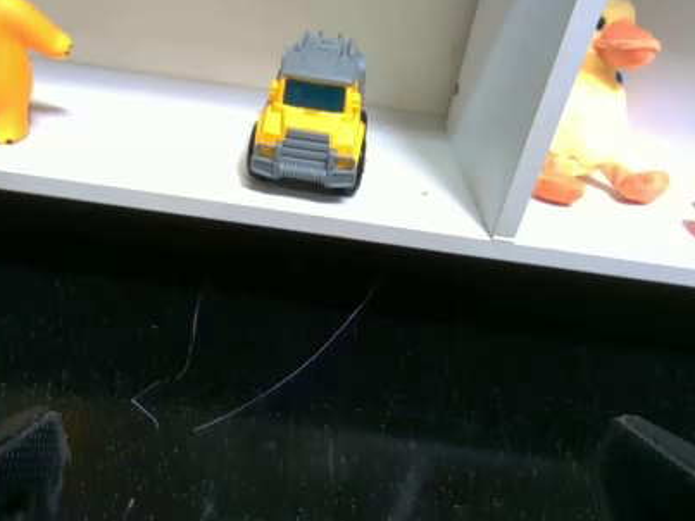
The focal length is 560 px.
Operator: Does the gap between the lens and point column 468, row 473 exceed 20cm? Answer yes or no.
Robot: Yes.
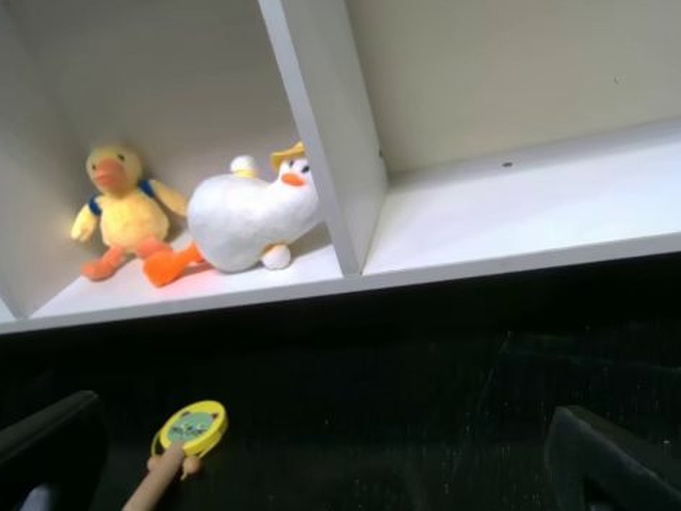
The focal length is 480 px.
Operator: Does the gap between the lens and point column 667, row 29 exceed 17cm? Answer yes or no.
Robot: Yes.
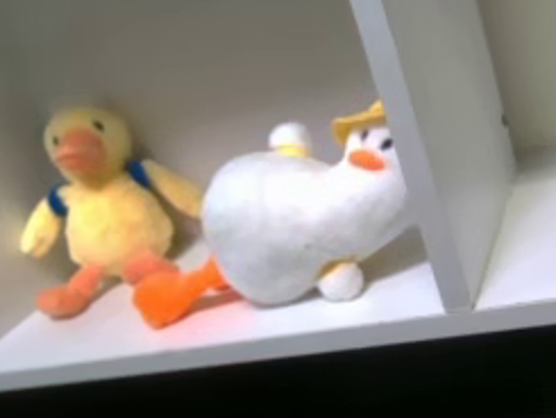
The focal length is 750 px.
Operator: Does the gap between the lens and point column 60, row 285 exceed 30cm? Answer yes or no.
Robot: Yes.
